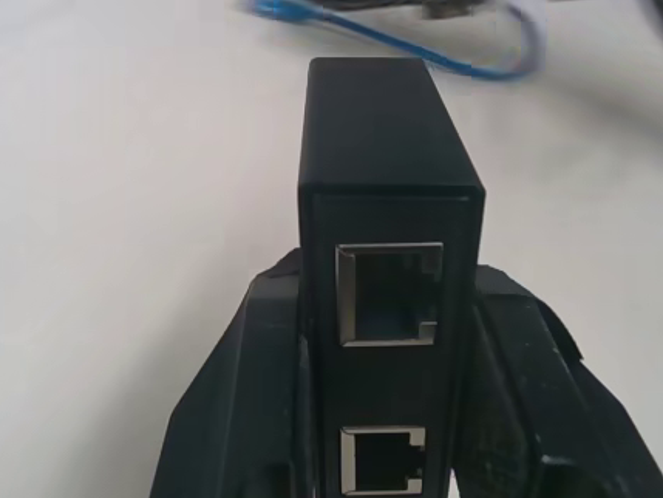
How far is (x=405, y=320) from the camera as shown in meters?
0.072

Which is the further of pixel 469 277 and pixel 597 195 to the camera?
pixel 597 195

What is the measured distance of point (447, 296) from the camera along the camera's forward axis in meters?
0.071

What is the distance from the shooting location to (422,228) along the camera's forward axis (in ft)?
0.225

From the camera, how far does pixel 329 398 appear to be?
77 millimetres

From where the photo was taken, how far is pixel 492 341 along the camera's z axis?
71 millimetres

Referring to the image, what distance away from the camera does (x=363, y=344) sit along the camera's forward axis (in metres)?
0.074

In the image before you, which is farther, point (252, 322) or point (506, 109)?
point (506, 109)

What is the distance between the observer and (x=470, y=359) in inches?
2.99

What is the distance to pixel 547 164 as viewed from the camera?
1.070 feet

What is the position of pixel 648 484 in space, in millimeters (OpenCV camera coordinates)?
(30, 23, 59)

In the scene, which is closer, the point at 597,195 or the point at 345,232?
the point at 345,232

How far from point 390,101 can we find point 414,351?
0.124 ft

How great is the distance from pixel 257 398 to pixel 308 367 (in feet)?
0.037

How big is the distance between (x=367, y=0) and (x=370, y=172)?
0.275m

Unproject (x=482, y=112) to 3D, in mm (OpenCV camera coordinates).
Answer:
(86, -78, 343)
